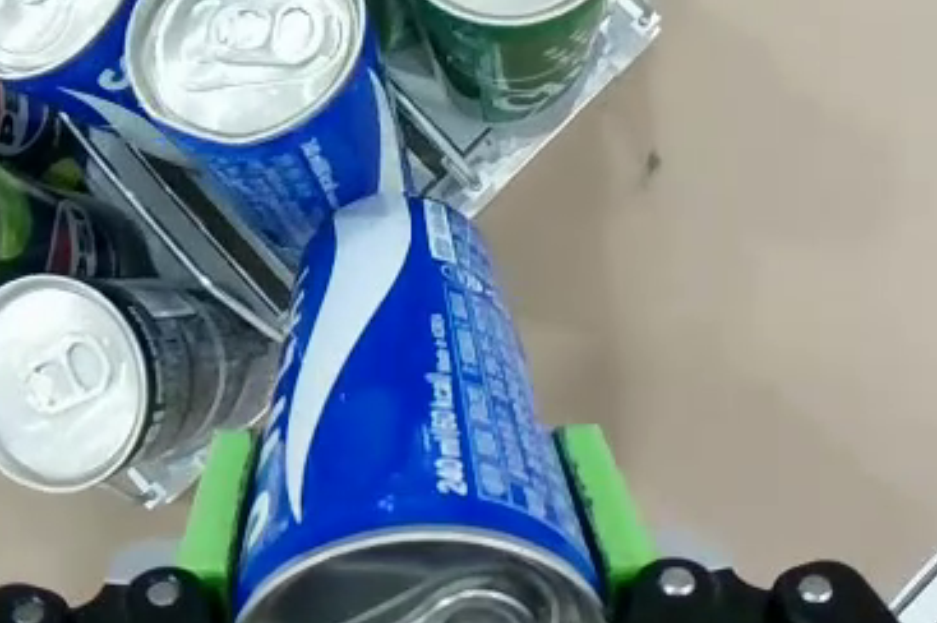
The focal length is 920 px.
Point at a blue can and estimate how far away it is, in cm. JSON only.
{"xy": [254, 70], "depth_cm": 17.7}
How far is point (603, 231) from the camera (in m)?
0.319
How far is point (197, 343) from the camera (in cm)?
24.1
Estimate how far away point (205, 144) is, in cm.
17.8
